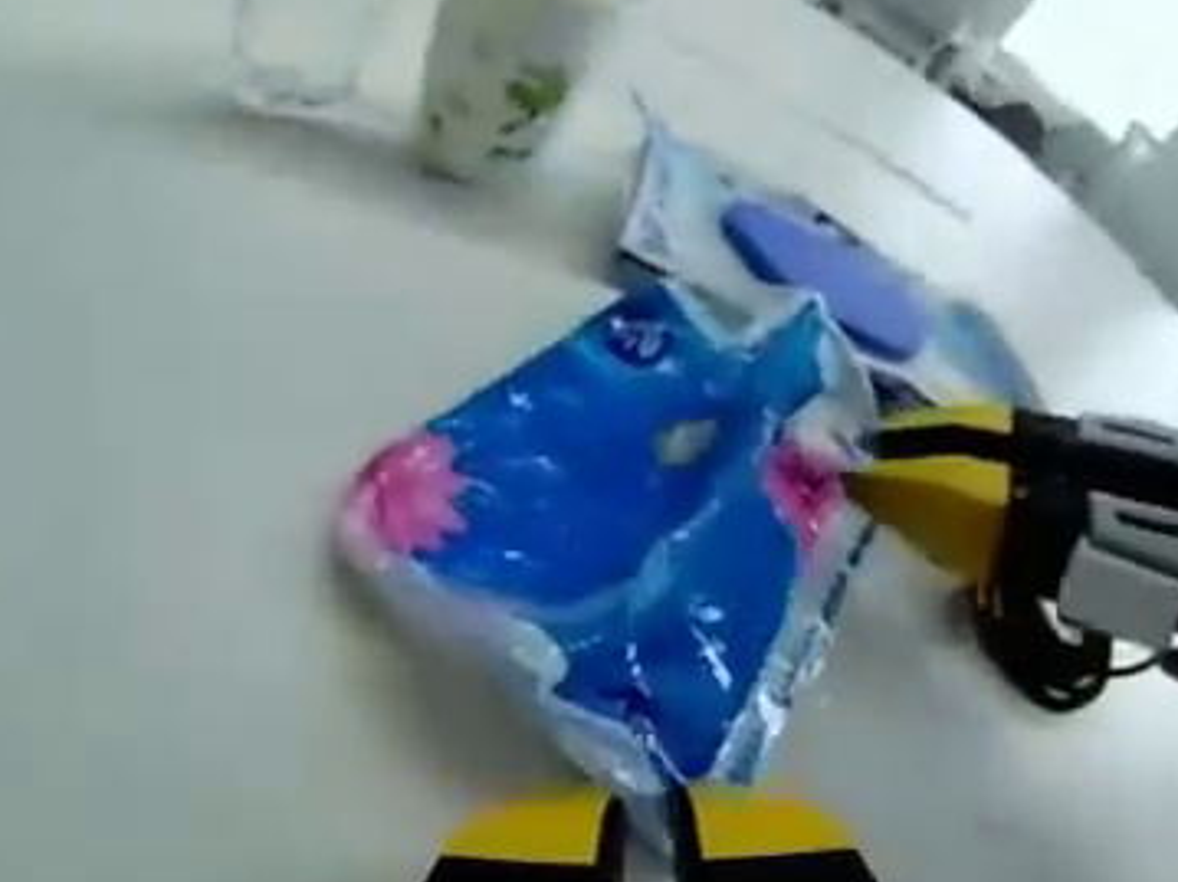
Question: Distance from camera: which is greater, the paper cup or the blue lid?
Answer: the blue lid

Question: What width must the gripper clear to close on the blue tissue pack? (Unit: inches)
Answer: 4 inches

Question: how far away is the blue tissue pack from the camera in this shot
(Unit: inches)
Answer: 6 inches

